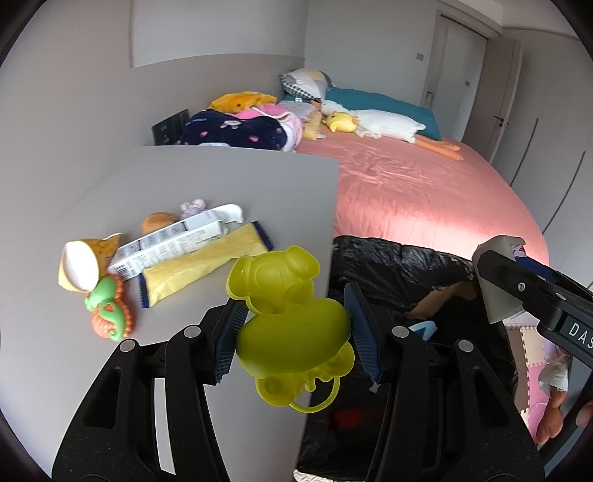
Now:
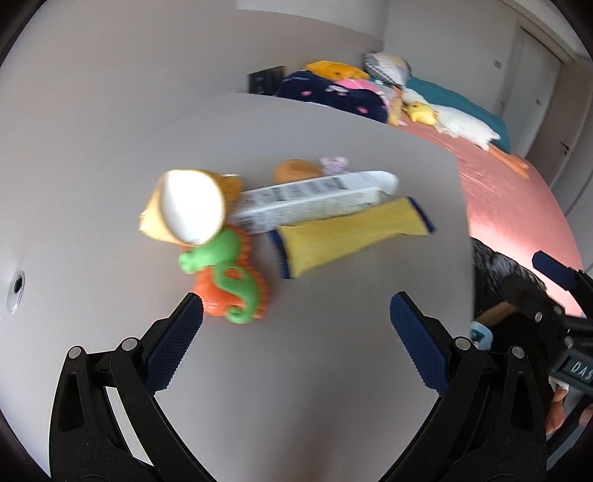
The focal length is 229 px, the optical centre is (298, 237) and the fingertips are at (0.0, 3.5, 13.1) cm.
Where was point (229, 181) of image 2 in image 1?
[105, 242]
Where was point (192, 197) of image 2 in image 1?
[80, 259]
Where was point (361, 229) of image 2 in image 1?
[196, 261]
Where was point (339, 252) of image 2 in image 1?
[182, 282]
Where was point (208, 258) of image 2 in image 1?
[97, 299]
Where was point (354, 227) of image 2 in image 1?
[190, 261]
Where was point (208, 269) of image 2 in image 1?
[98, 306]
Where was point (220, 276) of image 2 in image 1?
[102, 309]
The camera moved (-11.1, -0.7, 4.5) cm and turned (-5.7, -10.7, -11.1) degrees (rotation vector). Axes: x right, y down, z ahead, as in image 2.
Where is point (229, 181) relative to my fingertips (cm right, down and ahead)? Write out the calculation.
In image 1: (105, 242)
Lens distortion: too large to triangulate
Depth by eye: about 16.8 cm
Right of the camera: about -5.3 cm
Down from the camera: about -4.3 cm
From the fingertips = (right, down, depth) - fingertips = (-5.3, -4.3, 16.8) - (0.0, 3.5, 13.1) = (-5.3, -7.8, 3.7) cm
Would the fingertips close on that exact spot? no
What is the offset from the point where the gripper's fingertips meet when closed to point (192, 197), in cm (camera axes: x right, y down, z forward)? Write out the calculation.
In image 1: (80, 259)
Lens distortion: too large to triangulate
Depth by eye: about 13.6 cm
Right of the camera: about -6.9 cm
Down from the camera: about -2.6 cm
From the fingertips = (right, down, depth) - fingertips = (-6.9, -2.6, 13.6) - (0.0, 3.5, 13.1) = (-6.9, -6.1, 0.5) cm
Would the fingertips close on that exact spot? no
